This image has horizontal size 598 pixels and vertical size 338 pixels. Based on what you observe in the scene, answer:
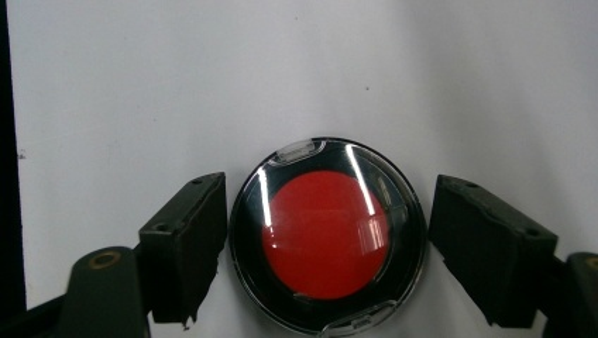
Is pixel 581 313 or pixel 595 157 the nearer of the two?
pixel 581 313

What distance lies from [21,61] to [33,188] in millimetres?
54

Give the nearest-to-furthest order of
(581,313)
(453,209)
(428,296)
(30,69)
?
(581,313), (453,209), (428,296), (30,69)

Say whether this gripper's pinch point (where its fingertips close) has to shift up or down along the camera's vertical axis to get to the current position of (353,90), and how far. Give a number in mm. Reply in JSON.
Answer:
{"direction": "up", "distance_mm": 36}

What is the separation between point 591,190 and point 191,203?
13.3 cm

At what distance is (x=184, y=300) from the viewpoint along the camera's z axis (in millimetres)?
63

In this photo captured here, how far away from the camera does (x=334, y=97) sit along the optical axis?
11.7 cm

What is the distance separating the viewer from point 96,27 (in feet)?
0.414

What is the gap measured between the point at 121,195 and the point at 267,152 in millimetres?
55

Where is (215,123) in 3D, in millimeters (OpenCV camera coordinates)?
(-31, -17, 116)

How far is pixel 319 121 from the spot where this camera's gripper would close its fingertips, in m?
0.024

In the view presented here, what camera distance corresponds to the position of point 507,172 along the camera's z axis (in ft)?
0.359

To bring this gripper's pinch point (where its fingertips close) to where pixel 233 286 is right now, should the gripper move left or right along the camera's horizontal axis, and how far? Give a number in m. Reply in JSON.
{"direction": "left", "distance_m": 0.031}

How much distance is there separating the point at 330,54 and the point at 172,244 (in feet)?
0.306

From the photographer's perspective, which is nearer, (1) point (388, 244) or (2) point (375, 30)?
(1) point (388, 244)

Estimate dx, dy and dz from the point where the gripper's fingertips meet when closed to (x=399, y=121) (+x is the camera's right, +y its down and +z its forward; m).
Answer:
(0.029, -0.024, 0.002)

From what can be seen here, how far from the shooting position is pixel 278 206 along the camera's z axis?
10.0cm

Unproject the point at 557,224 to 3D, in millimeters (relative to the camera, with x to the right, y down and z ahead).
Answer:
(90, 19, 105)

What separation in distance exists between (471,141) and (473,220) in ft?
0.167

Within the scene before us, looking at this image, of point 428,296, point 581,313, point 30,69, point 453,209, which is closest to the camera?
point 581,313

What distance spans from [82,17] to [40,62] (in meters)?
0.025

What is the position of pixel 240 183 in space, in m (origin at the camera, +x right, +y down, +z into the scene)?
(-0.021, 0.005, 0.111)

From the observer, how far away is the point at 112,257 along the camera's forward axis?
0.198 ft

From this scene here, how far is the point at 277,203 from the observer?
3.96 inches

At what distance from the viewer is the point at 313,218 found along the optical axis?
100mm

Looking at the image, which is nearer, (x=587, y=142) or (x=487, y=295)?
(x=487, y=295)

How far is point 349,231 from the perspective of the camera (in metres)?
0.099
